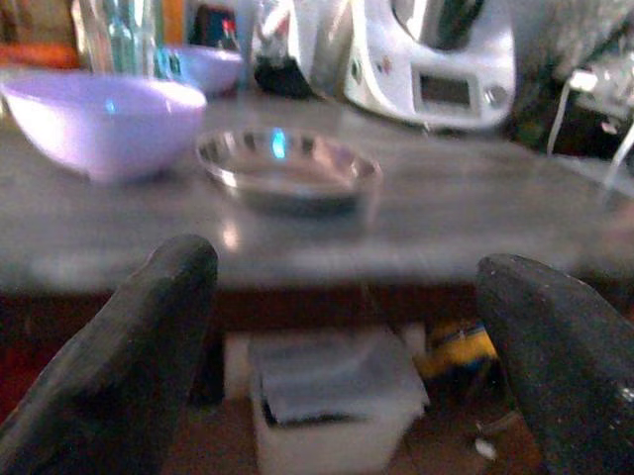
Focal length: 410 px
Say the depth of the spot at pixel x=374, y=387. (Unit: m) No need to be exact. 0.77 m.
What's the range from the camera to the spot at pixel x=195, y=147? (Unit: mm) 329 mm.
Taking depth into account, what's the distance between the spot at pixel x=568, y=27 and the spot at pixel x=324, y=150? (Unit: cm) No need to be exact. 74 cm.
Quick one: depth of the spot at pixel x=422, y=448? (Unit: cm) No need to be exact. 93 cm.
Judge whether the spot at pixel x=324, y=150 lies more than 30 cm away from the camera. Yes.
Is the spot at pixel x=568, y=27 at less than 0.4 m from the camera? No.
